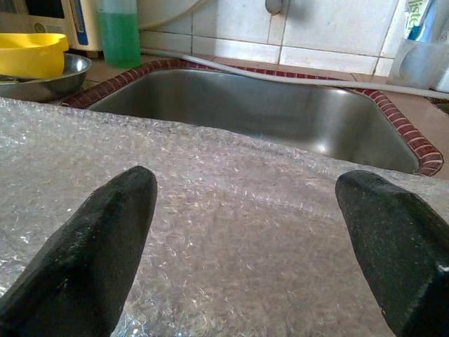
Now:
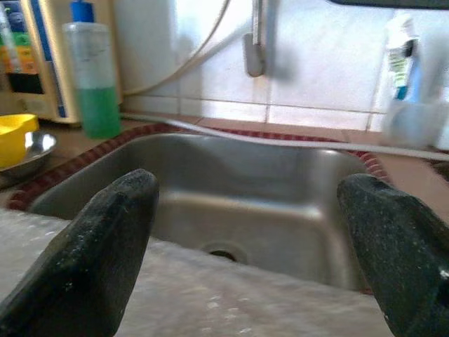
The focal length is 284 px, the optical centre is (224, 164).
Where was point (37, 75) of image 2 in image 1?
out of view
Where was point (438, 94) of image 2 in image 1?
[445, 38]
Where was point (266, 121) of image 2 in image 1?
[279, 62]
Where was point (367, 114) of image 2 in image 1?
[376, 58]
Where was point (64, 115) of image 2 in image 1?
[84, 42]
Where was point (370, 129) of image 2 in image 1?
[376, 73]
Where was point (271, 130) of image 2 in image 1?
[284, 70]
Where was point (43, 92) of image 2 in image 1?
[63, 15]
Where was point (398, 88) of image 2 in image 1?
[411, 28]
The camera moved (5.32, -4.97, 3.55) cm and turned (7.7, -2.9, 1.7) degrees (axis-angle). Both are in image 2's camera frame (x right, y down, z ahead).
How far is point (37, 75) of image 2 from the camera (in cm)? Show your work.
Same point in image 1: out of view, so can't triangulate
Depth ≈ 44.6 cm
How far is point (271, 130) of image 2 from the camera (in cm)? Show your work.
Same point in image 1: (284, 70)
Lens distortion: small
Corrected for the turn = (284, 70) rotated by (-7.7, 2.9, -1.7) degrees = (295, 108)
Parallax in x = 295 - 271 = 24 px
Pixels from centre = 295 - 224 = 71 px
Depth = (focal length · move right - pixels from centre · move ahead) / parallax = (284 · 5.32 - 71 · 3.55) / 24 = (1510.88 - 252.05) / 24 = 1258.83 / 24 = 52.5 cm
